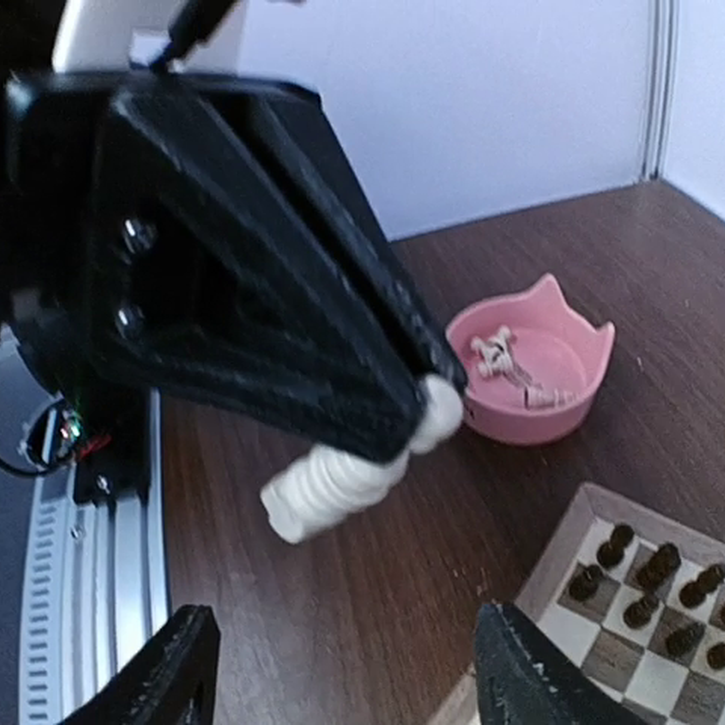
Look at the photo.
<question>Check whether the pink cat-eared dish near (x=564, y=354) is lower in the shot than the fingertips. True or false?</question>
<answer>false</answer>
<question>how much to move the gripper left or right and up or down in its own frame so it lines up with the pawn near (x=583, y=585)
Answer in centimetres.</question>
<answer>13.2 centimeters right, 12.3 centimeters down</answer>
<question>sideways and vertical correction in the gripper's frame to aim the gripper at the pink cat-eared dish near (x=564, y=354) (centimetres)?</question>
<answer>18.6 centimeters right, 7.0 centimeters down</answer>
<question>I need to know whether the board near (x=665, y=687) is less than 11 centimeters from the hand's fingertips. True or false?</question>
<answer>false</answer>
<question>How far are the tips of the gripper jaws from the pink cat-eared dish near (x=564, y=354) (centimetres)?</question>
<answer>36.5 centimeters</answer>
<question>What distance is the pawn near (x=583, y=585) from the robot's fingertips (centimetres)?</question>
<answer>21.0 centimeters</answer>
